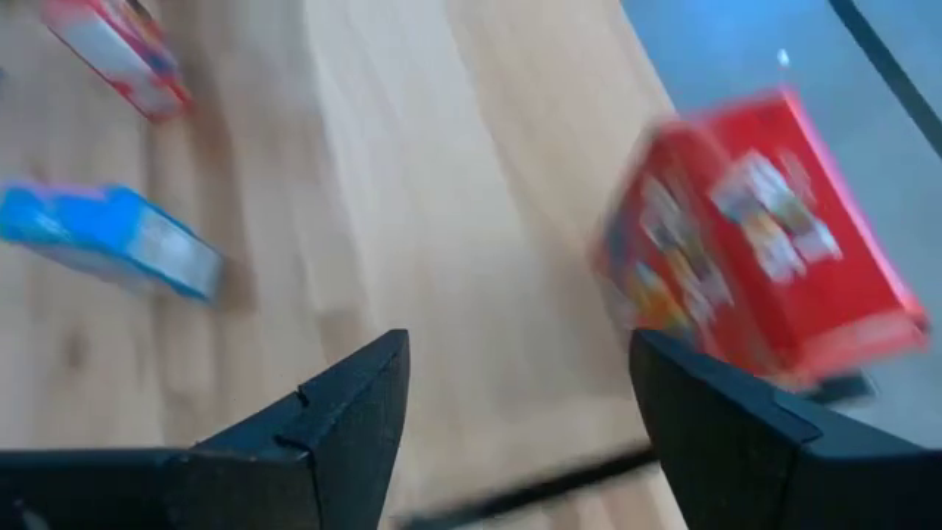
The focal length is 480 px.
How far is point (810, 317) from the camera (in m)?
0.109
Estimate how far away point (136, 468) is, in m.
0.035
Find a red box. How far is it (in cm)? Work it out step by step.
Position in the image: (744, 265)
Opposite edges: (658, 128), (809, 381)
Size in pixels = sqrt((809 - 658)^2 + (381 - 128)^2) = 295 px
True size: about 7.7 cm
Depth = focal length * true size / size in pixels = 480 * 7.7 / 295 = 12.5 cm
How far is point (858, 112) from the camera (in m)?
1.449
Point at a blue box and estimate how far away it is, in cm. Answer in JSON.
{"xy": [96, 228], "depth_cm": 29.1}
